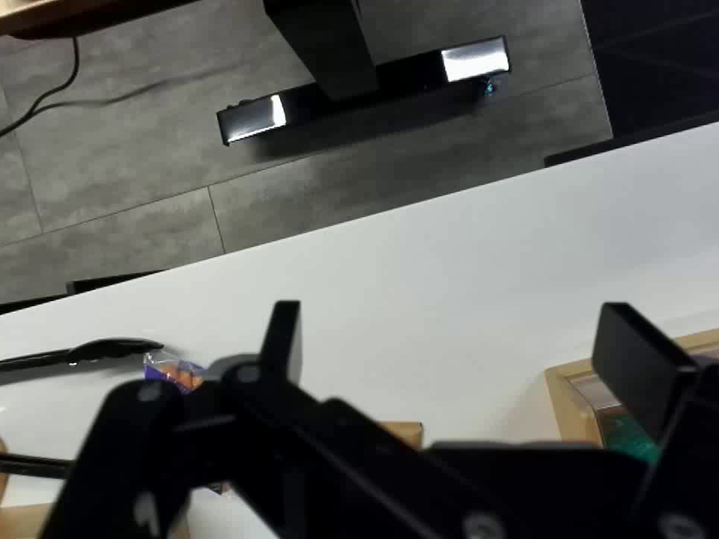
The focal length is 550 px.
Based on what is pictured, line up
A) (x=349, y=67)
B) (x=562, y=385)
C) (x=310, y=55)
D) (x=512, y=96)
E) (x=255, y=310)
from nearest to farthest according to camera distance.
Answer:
1. (x=562, y=385)
2. (x=255, y=310)
3. (x=310, y=55)
4. (x=349, y=67)
5. (x=512, y=96)

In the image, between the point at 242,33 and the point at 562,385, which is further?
the point at 242,33

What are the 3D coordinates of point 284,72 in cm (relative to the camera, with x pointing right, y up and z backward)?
(-17.2, 45.0, -125.1)

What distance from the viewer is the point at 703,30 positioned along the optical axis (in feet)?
3.766

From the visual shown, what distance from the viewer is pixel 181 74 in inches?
50.55

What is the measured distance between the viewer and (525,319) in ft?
1.409

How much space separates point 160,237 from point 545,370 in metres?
1.084

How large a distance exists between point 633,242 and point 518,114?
2.763ft

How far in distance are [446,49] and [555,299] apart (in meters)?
0.843

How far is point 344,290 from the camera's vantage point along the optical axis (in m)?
0.450

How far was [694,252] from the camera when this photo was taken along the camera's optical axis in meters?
0.413

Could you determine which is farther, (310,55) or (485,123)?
(485,123)

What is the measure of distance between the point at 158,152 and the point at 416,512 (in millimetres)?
1357

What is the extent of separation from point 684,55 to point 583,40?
0.673 ft

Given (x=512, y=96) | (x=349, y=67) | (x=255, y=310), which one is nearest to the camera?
(x=255, y=310)

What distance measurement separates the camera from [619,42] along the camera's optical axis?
117.7cm

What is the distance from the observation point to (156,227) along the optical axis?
130.4 centimetres

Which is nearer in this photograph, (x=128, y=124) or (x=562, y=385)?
(x=562, y=385)

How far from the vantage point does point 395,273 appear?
1.459ft

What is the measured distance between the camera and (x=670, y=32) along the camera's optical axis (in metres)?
1.159

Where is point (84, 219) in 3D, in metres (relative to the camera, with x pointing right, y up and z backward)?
(-0.674, 0.122, -1.329)

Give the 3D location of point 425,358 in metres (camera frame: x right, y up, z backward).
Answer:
(0.053, -0.071, -0.440)

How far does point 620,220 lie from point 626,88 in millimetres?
905
